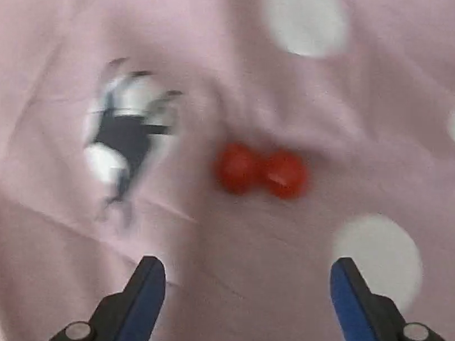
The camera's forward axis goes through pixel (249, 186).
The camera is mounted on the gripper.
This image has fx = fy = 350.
Query: Estimate where the white circle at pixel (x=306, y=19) is relative to the camera in 3D, returning x, y, z in metres with axes x right, y forward, z up.
Result: (0.038, 0.222, 0.110)
